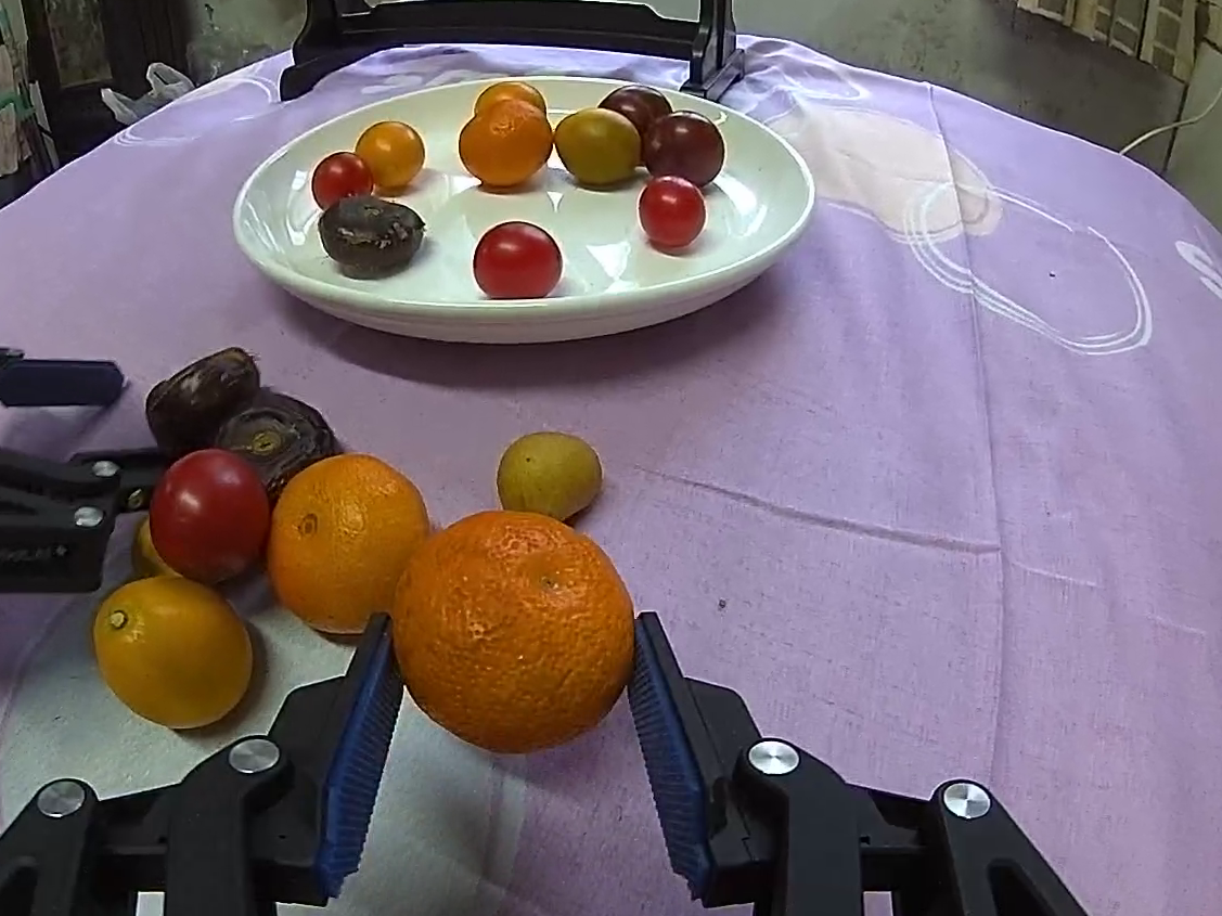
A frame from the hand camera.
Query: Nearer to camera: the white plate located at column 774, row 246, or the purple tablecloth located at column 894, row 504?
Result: The nearer one is the purple tablecloth.
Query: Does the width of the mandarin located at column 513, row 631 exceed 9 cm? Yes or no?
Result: No.
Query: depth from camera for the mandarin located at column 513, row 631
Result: I'd estimate 0.104 m.
